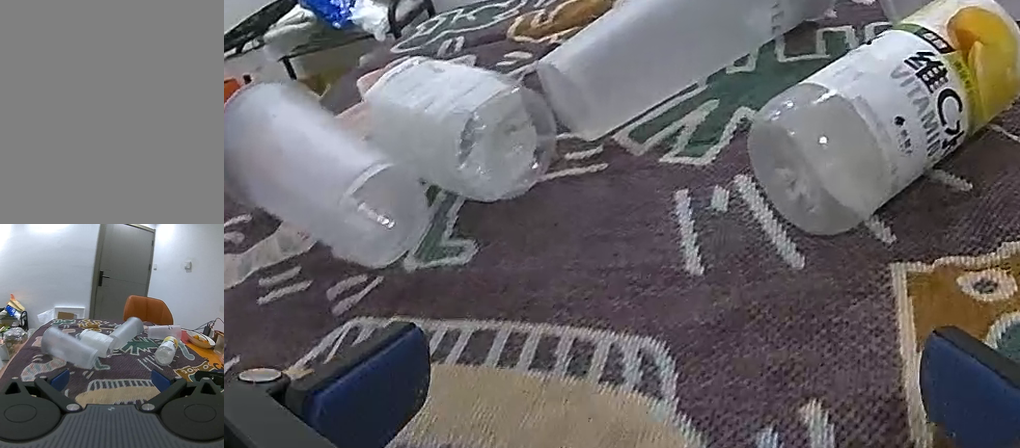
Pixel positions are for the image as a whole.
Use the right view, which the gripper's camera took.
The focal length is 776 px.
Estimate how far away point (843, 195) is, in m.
0.301
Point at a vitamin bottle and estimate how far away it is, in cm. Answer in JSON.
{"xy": [891, 108], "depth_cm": 29.4}
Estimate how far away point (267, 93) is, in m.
0.434
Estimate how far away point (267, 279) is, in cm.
39.2
